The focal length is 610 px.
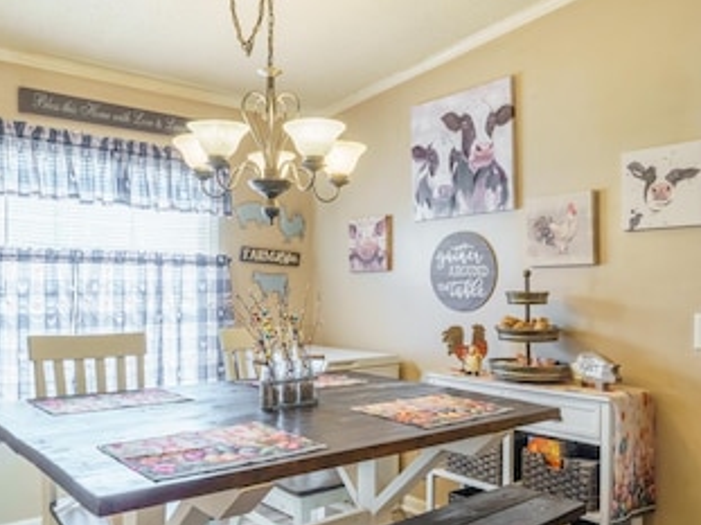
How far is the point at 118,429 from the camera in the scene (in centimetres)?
173

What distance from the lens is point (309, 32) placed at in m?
3.16

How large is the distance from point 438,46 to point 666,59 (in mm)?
1179

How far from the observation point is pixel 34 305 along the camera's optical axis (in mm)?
3060

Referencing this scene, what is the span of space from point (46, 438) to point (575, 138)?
97.6 inches

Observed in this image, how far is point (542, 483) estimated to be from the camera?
2.58 meters

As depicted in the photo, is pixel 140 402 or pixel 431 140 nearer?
pixel 140 402

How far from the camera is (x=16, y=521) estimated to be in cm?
296

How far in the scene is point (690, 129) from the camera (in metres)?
2.53

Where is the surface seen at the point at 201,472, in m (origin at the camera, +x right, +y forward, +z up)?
(-0.34, 1.35, -0.48)

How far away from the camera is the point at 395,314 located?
12.4 feet

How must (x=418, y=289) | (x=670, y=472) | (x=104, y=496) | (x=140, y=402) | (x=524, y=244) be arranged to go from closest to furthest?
1. (x=104, y=496)
2. (x=140, y=402)
3. (x=670, y=472)
4. (x=524, y=244)
5. (x=418, y=289)

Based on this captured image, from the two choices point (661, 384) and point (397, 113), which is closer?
point (661, 384)

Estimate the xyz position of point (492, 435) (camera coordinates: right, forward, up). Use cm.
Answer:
(45, 200, -57)

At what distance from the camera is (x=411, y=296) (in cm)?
367

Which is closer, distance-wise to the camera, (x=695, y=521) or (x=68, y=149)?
(x=695, y=521)

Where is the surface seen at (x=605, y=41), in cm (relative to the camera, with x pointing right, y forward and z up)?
(109, 281, 95)

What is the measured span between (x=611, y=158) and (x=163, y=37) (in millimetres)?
2190

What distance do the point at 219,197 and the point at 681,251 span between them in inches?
96.0

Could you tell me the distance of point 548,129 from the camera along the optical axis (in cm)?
300

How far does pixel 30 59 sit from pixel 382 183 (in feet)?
6.80

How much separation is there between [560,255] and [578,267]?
10 cm

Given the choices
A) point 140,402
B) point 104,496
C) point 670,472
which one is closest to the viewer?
point 104,496
